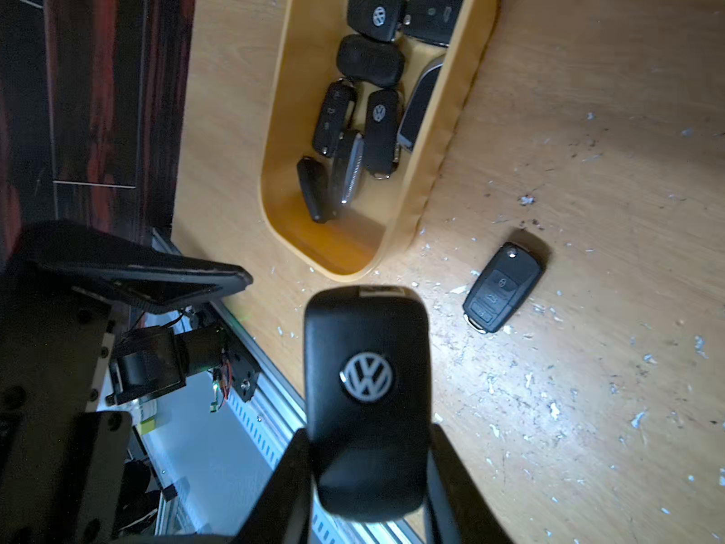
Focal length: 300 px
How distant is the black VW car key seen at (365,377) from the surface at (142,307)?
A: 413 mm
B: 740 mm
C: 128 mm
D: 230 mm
C: 128 mm
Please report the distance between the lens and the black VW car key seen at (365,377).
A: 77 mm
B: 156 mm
A: 77 mm
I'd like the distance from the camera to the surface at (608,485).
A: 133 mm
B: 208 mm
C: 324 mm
B: 208 mm
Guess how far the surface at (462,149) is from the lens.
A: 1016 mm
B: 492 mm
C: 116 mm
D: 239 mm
D: 239 mm
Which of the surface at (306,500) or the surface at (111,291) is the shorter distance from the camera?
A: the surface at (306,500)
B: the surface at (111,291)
A: the surface at (306,500)
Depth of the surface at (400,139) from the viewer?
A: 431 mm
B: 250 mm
B: 250 mm
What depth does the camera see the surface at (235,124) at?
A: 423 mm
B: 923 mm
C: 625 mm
A: 423 mm
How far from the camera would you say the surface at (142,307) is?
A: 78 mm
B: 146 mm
B: 146 mm
